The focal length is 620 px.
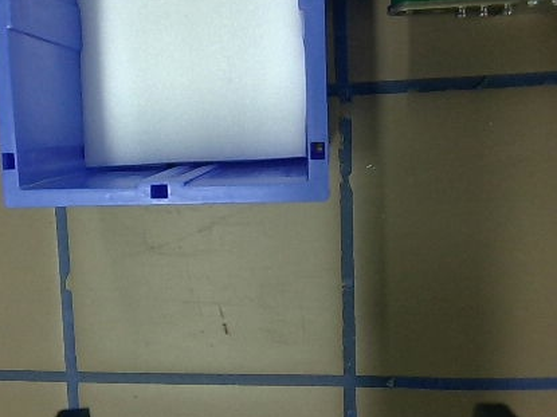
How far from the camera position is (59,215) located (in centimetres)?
51.6

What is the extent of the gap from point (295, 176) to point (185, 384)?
0.768ft

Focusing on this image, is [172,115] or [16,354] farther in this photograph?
[16,354]

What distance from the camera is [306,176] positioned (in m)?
0.39

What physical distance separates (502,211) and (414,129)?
3.60 inches

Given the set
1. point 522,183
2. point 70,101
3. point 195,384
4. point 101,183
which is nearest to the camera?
point 101,183

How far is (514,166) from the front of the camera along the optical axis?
0.48 m

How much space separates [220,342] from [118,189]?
20.0cm

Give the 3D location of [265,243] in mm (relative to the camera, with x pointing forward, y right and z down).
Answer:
(505, -11, 28)

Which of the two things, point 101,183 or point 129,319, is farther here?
point 129,319

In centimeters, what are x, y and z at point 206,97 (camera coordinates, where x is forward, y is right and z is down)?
(45.8, -5.4, -8.3)

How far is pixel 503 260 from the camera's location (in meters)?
0.49

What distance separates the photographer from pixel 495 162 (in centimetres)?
48.3

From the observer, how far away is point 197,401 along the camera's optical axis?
0.53 metres

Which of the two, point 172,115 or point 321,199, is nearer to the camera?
point 321,199

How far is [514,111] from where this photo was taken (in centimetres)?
47.6

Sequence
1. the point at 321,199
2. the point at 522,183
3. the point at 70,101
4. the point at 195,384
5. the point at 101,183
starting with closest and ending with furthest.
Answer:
the point at 321,199
the point at 101,183
the point at 70,101
the point at 522,183
the point at 195,384

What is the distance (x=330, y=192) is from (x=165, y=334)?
0.18m

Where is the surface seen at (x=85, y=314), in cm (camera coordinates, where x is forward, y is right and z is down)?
(52.6, -16.6, 9.2)

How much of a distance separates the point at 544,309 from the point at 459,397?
96 mm

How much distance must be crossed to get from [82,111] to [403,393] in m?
0.34

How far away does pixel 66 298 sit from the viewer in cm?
52.6

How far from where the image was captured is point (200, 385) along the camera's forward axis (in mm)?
526
